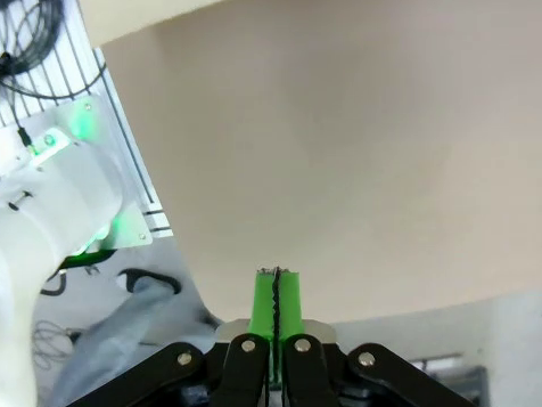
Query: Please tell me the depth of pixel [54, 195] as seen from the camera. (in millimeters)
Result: 444 mm.
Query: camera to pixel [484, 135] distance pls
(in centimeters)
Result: 33.3 cm.
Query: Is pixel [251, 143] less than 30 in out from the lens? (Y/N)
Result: Y.
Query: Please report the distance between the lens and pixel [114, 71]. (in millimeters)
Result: 344 mm.
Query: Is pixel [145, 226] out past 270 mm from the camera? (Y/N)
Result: Y.
